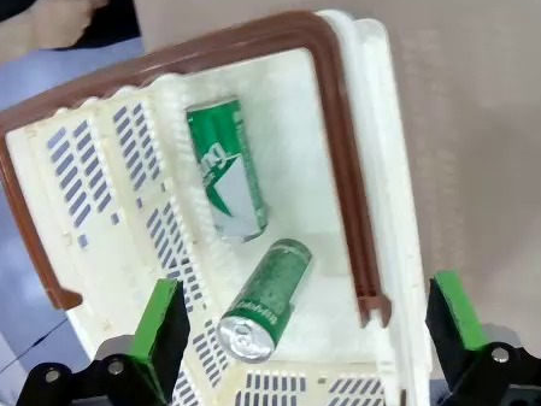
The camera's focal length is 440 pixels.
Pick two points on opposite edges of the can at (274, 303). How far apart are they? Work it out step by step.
Real size ≈ 4.8 cm
Edges: (245, 284), (291, 315)
Size in pixels = sqrt((291 - 245)^2 + (315 - 284)^2) = 55 px
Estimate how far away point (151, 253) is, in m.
0.400
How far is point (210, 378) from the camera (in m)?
0.456
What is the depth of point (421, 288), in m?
0.401
